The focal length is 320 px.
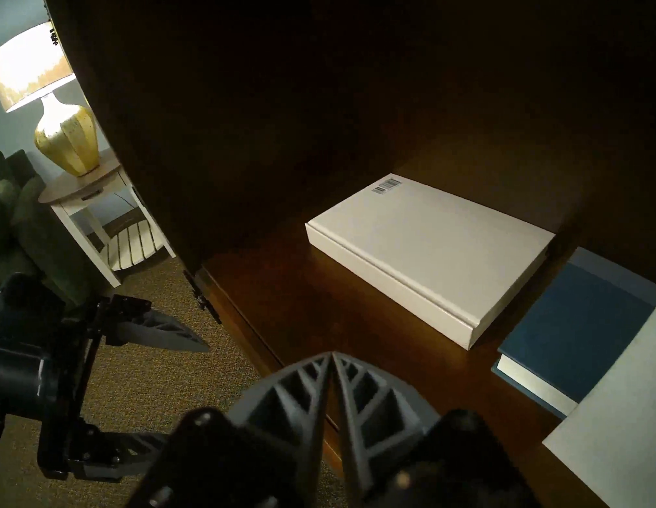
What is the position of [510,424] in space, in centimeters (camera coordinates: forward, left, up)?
(21.1, -13.6, -12.6)

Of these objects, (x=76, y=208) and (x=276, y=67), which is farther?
(x=76, y=208)

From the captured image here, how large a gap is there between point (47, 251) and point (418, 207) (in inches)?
70.73

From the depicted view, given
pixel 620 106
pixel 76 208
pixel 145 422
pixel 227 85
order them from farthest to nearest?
pixel 76 208 > pixel 145 422 > pixel 227 85 > pixel 620 106

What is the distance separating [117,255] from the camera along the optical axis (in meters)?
1.826

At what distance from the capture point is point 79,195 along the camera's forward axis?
4.626ft

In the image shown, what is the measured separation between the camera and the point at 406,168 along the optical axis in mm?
430

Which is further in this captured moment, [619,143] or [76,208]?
[76,208]

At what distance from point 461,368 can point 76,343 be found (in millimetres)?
296

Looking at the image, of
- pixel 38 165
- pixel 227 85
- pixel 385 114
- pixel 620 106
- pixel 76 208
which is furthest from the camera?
pixel 38 165

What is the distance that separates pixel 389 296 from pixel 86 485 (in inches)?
53.55

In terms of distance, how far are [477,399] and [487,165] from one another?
0.240 m

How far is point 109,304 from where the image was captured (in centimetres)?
24.1

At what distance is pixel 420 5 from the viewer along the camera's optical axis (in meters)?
0.286

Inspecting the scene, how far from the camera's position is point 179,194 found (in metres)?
0.387

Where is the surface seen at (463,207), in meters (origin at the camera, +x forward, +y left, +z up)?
(0.365, -0.159, 0.056)

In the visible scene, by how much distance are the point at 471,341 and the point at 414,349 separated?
0.050m

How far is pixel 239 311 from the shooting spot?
353mm

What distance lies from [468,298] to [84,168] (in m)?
1.867

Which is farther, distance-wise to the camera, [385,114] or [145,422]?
[145,422]

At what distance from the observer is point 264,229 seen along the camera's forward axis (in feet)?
1.532

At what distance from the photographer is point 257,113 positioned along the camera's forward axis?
411 mm

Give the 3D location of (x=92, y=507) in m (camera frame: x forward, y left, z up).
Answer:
(0.839, 0.826, -0.872)
